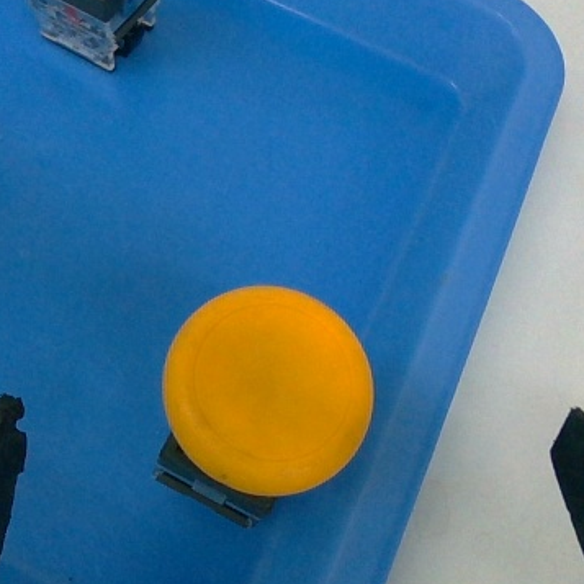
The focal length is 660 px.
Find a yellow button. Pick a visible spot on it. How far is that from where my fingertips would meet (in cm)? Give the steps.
Where the fingertips would meet: pixel (290, 430), depth ≈ 10.1 cm
Yellow button: pixel (269, 373), depth ≈ 11.8 cm
Forward = object depth - fingertip depth = 11.8 - 10.1 = 1.7 cm
Right of the fingertips ≈ -0.2 cm
Down from the fingertips ≈ -0.6 cm
Straight-line distance = sqrt(forward^2 + right^2 + down^2) = sqrt(1.7^2 + (-0.2)^2 + (-0.6)^2) = 1.8 cm
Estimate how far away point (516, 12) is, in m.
0.23
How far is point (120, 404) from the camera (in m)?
0.19
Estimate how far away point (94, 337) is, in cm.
19.5
